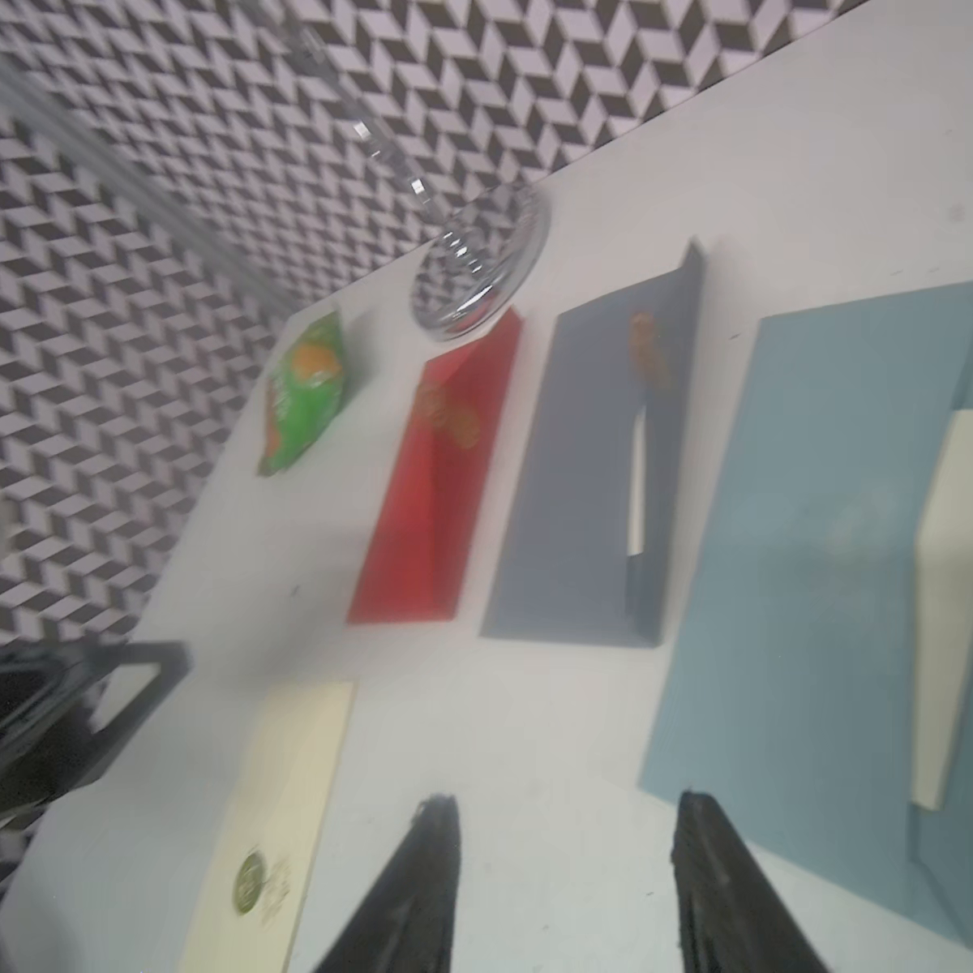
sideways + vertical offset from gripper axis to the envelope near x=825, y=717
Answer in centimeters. right by 10, down by 6
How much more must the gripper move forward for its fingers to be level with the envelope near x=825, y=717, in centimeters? 8
